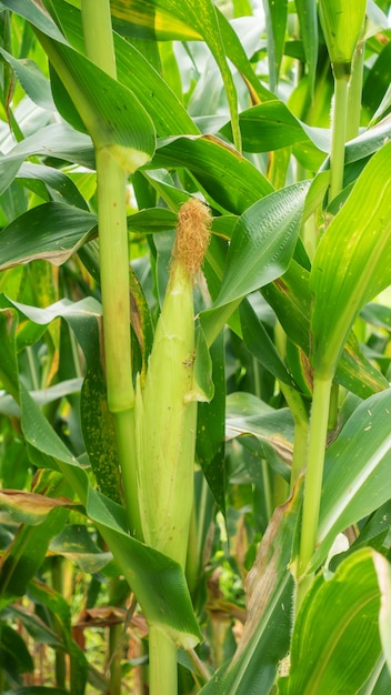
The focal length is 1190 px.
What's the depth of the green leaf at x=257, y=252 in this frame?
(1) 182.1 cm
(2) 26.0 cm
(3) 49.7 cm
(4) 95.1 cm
(4)
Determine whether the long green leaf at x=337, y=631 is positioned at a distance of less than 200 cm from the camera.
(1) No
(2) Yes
(2)
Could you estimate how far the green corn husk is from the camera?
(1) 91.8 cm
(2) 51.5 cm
(1)
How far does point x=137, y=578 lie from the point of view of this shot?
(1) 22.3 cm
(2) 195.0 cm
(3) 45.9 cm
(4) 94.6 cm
(4)
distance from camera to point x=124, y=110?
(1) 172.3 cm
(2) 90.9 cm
(2)
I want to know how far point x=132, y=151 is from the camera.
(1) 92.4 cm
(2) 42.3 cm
(1)
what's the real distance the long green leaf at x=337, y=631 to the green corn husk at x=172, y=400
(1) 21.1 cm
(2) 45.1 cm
(1)
